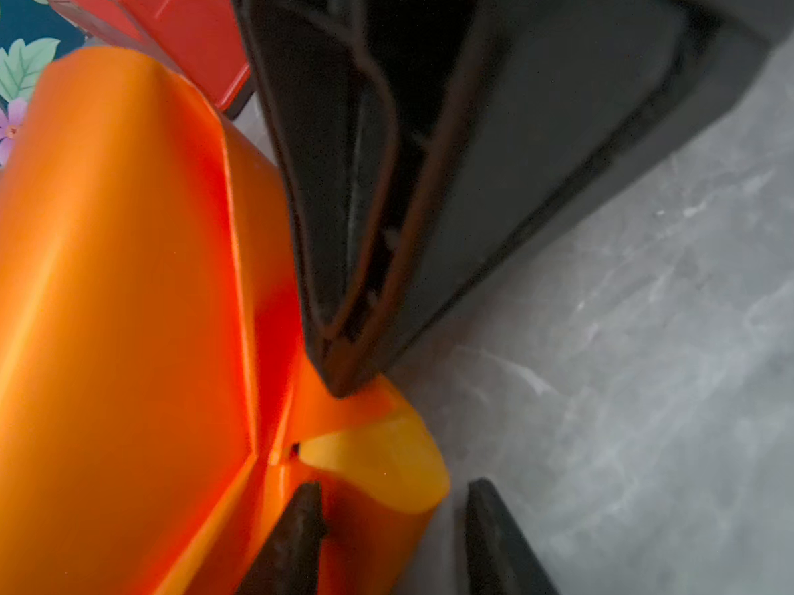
Please give the three-axis offset from the jaws to the red tape dispenser located at (168, 11).
Answer:
Move the gripper 10.5 cm left, 8.7 cm up and 16.4 cm forward.
